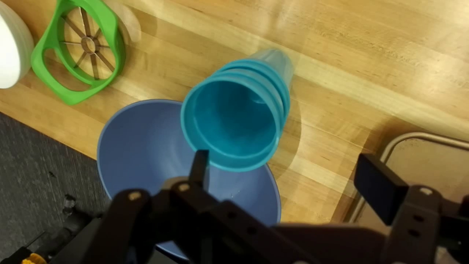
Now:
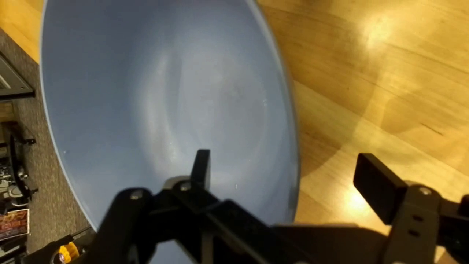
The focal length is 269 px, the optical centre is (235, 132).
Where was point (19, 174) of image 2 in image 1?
out of view
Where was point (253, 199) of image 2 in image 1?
[246, 203]
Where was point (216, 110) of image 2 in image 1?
hidden
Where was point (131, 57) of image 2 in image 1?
[149, 134]
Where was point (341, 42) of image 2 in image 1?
hidden
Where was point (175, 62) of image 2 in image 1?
[179, 131]
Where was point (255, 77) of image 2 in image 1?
hidden
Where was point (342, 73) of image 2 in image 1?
[284, 135]
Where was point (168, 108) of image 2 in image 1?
[177, 158]
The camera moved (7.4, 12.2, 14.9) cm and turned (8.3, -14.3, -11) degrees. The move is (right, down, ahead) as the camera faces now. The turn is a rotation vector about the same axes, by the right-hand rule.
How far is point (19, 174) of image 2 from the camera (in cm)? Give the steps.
In image 1: out of view, so can't triangulate
Estimated depth ≈ 297.1 cm
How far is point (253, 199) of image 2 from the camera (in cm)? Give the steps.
In image 1: (246, 203)
Lens distortion: small
With the camera's turn undone = (246, 203) rotated by (-8.3, 14.3, 11) degrees = (298, 258)
Shift in y = 258 - 199 = 59 px
Pixels from centre = 258 - 132 = 126 px
Depth = (focal length * move down - pixels from centre * move ahead) / shift = (269 * 12.2 - 126 * 14.9) / 59 = (3281.8 - 1877.4) / 59 = 1404.4 / 59 = 23.8 cm
